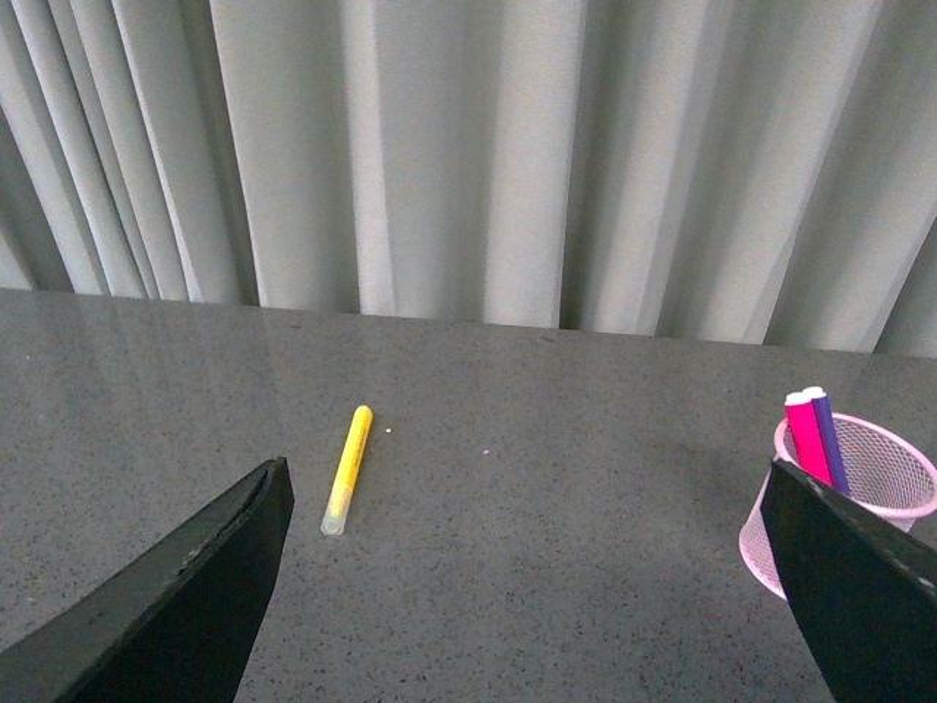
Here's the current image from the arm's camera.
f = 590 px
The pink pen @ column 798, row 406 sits 32.8cm from the camera.
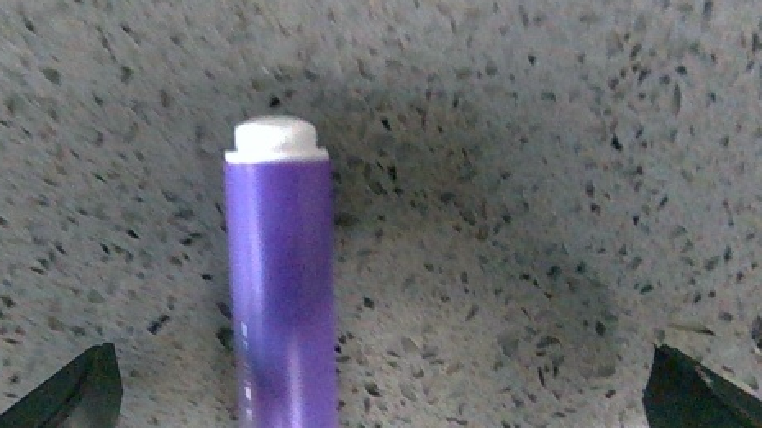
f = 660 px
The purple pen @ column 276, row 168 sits 9.0cm from the camera.
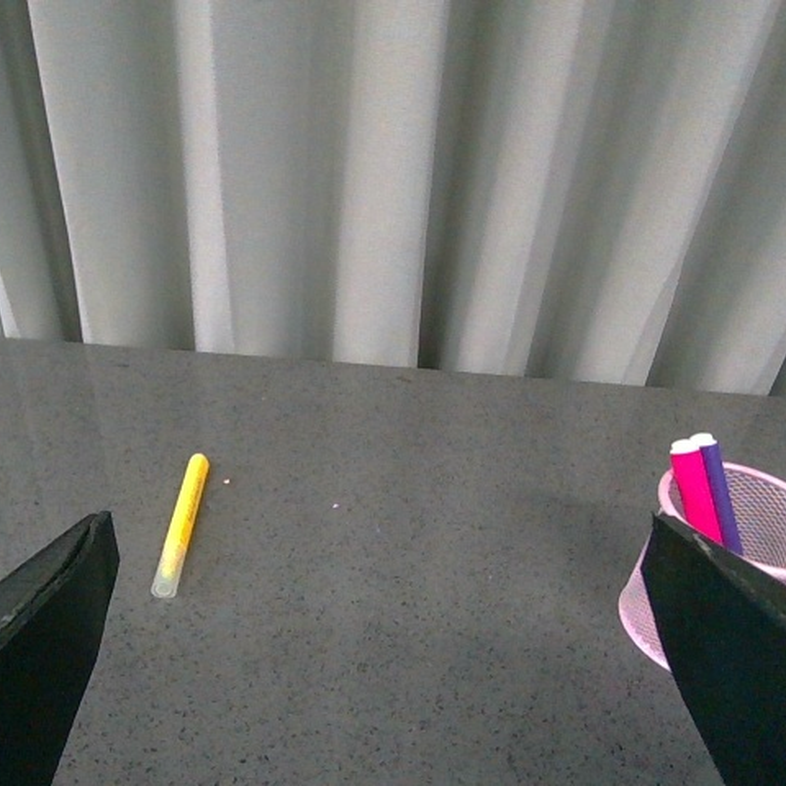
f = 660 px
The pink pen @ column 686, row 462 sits 32.9cm from the camera.
